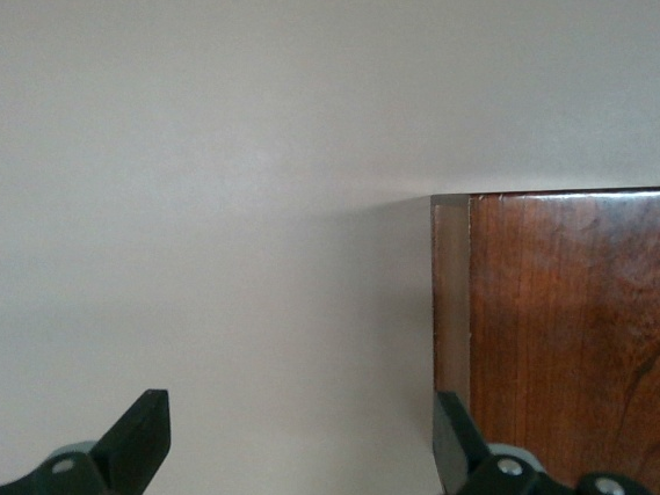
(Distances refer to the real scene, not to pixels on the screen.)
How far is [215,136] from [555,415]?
0.48m

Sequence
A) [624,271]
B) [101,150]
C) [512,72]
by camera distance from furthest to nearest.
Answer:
[101,150] → [512,72] → [624,271]

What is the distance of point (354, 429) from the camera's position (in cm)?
60.6

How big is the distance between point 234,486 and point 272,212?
1.276 ft

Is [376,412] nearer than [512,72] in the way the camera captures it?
No

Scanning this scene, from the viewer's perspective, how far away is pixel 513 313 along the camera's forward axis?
359mm

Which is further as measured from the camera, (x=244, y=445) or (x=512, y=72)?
(x=244, y=445)

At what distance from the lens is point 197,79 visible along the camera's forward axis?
0.57 m

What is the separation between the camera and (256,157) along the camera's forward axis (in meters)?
0.58

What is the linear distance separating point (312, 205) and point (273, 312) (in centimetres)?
15.1

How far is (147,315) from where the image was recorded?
24.15 inches

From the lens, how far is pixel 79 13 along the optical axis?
1.889 ft

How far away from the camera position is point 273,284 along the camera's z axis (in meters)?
0.59

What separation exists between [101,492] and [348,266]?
49.5 cm

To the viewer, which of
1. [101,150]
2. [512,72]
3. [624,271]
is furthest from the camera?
[101,150]

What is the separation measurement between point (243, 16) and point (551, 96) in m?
0.39

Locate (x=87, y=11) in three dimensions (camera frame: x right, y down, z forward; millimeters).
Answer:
(-314, -307, 575)

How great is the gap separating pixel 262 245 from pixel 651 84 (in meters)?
0.51

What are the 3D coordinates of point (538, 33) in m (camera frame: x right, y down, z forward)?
(0.249, -0.257, 0.531)

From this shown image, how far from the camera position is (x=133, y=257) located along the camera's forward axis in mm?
606

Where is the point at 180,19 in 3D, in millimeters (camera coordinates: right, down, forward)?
(-190, -291, 566)

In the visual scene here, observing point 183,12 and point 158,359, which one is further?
point 158,359

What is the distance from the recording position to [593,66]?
530mm
